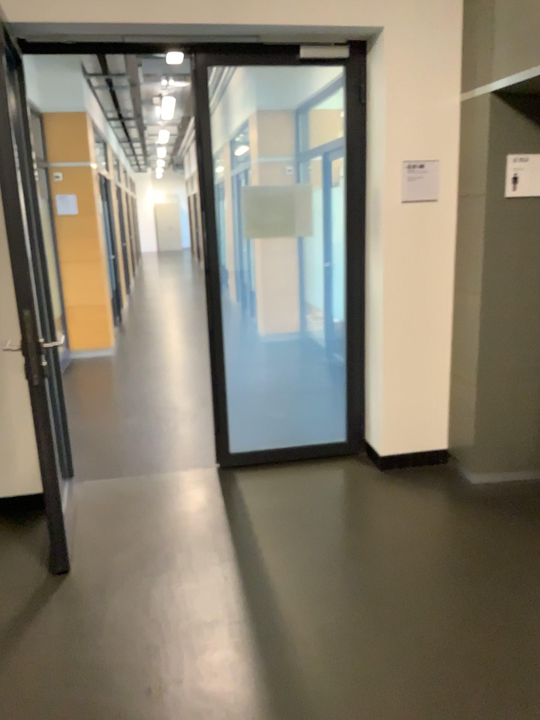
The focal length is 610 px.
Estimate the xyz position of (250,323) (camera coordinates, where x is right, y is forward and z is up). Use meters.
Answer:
(-0.11, 3.65, 0.17)

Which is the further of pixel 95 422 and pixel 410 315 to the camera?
pixel 95 422

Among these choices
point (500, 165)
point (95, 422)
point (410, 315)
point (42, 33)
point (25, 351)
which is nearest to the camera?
point (25, 351)

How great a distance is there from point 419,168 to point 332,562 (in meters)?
2.10

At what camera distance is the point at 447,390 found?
11.9ft

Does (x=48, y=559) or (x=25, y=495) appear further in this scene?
(x=25, y=495)

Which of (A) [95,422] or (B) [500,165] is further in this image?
(A) [95,422]

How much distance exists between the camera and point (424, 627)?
231 cm

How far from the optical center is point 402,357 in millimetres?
3555

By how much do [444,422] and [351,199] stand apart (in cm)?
145

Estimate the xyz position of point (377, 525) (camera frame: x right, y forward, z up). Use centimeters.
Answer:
(54, 304, -87)

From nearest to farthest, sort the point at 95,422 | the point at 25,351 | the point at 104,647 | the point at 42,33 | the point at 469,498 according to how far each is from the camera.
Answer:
the point at 104,647, the point at 25,351, the point at 42,33, the point at 469,498, the point at 95,422

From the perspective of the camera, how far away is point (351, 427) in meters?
3.92

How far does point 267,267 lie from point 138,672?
223 cm

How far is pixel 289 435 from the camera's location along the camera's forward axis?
3850 mm

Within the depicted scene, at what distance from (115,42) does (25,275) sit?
1397mm

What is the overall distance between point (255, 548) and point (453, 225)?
80.6 inches

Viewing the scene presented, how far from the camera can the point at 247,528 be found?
10.0 feet

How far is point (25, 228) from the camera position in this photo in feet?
7.94

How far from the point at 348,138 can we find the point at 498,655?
2.66 m

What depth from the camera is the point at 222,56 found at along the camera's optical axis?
10.7 ft

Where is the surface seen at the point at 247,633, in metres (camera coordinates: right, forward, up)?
(-0.08, 2.31, -1.07)

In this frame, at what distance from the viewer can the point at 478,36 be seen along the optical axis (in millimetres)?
3062
